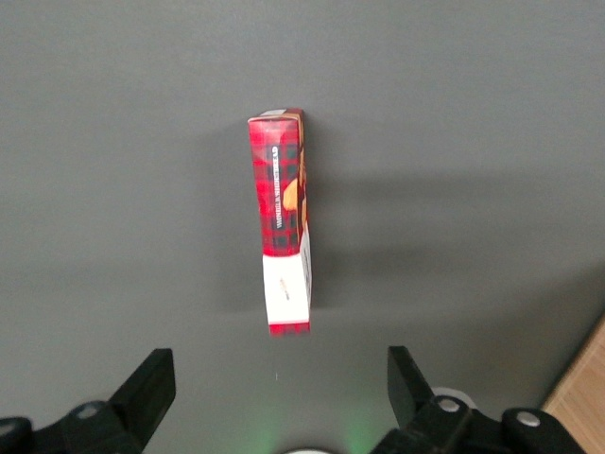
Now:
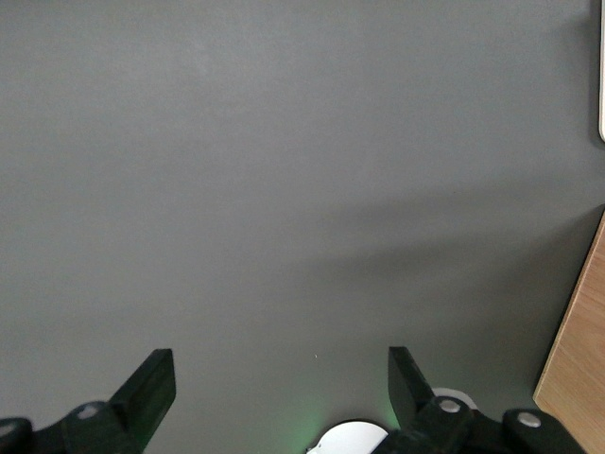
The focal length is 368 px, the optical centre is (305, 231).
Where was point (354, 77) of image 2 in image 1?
[374, 37]
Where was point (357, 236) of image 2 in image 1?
[347, 246]
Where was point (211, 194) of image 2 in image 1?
[165, 168]
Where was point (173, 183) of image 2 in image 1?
[115, 147]
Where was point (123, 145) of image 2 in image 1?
[47, 83]
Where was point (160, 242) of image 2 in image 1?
[92, 221]
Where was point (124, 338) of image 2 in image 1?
[39, 331]
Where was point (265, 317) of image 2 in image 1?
[220, 327]
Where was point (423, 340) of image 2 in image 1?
hidden
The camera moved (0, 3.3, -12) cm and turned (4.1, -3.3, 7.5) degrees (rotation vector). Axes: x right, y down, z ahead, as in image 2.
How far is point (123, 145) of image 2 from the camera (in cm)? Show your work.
Match in image 1: (47, 83)
Lens distortion: small
Without the rotation = (47, 83) rotated by (-4.1, 3.3, -7.5) degrees = (68, 149)
Shift in x = 68 − 123 = -55 px
Pixels from centre = 68 − 305 = -237 px
Depth = (focal length × move right − pixels from centre × move ahead) ÷ shift = (368 × 0 − (-237) × (-12)) ÷ (-55) = (0 − 2844) ÷ (-55) = -2844 ÷ (-55) = 51.7 cm
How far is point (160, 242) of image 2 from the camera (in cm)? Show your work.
Match in image 1: (92, 221)
Lens distortion: small
Without the rotation = (92, 221) rotated by (-4.1, 3.3, -7.5) degrees = (121, 273)
Shift in x = 121 − 160 = -39 px
Pixels from centre = 121 − 305 = -184 px
Depth = (focal length × move right − pixels from centre × move ahead) ÷ shift = (368 × 0 − (-184) × (-12)) ÷ (-39) = (0 − 2208) ÷ (-39) = -2208 ÷ (-39) = 56.6 cm
